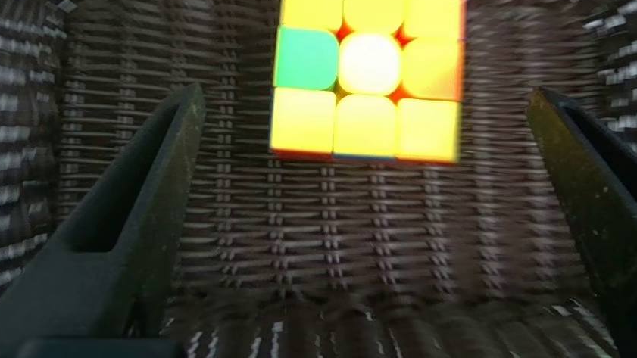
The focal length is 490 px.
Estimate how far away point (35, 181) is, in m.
0.187
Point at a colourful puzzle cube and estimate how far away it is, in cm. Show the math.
Pixel: (370, 50)
Endpoints: (275, 60), (462, 69)
Size in pixels = sqrt((462 - 275)^2 + (69 - 60)^2) = 187 px
Physical size: about 5.4 cm
Depth = focal length * physical size / size in pixels = 490 * 5.4 / 187 = 14.1 cm
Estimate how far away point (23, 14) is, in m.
0.184
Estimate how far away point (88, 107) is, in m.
0.199
